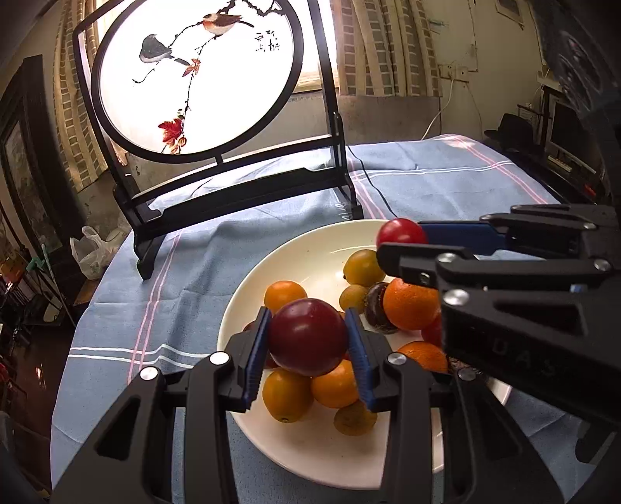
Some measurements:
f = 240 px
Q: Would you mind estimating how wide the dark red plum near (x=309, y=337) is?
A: 3.6 cm
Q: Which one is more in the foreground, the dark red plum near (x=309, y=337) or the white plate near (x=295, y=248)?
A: the dark red plum
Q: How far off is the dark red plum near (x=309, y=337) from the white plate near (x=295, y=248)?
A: 16.9 cm
